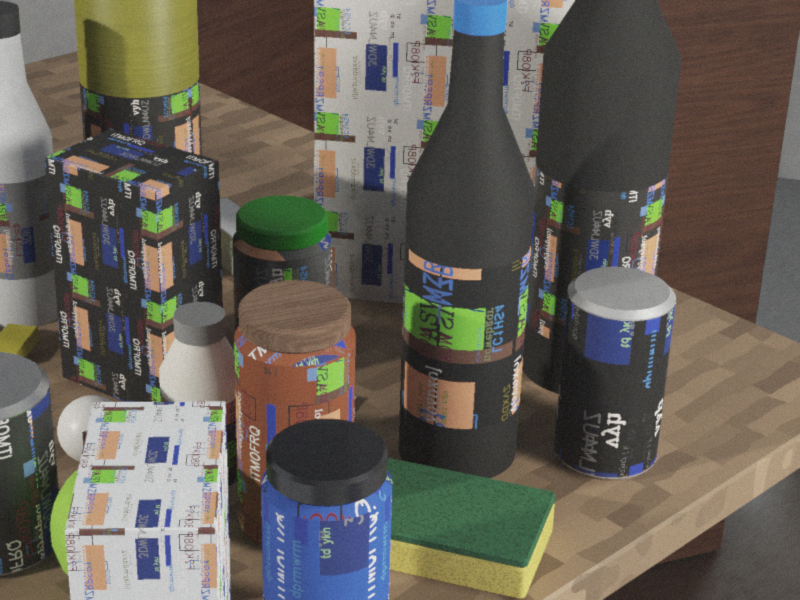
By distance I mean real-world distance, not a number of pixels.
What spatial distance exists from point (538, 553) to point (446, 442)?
103mm

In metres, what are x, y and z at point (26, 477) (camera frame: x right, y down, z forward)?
(-0.206, 0.098, 0.881)

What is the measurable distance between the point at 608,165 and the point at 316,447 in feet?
1.056

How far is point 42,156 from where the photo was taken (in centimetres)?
111.2

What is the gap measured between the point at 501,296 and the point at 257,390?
0.531 feet

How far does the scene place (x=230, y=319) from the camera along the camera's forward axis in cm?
118.0

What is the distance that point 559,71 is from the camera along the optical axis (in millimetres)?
1003

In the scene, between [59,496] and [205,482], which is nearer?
[205,482]

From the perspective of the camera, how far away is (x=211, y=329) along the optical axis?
921 millimetres

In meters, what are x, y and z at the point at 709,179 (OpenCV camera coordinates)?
(0.378, -0.147, 1.949)

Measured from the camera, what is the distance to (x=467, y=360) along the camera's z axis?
0.959 m

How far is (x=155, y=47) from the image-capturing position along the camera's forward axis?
1132 millimetres

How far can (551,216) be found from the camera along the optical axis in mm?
1048

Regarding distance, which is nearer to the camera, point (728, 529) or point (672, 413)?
point (672, 413)

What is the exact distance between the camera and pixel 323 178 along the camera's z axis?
1.169 m

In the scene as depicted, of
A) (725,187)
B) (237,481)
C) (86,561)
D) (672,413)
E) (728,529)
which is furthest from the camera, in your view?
(728,529)

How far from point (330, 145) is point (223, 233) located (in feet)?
0.438

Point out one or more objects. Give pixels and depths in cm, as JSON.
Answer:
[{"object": "sponge", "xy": [467, 528], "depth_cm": 91.1}, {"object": "block", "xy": [18, 339], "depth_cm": 112.1}]
